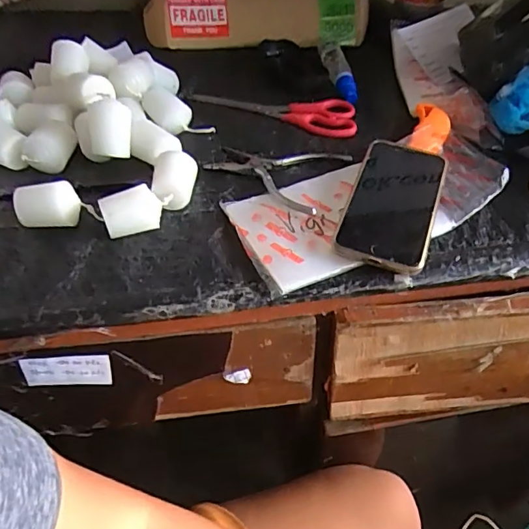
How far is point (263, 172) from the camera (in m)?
0.496
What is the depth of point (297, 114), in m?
0.578
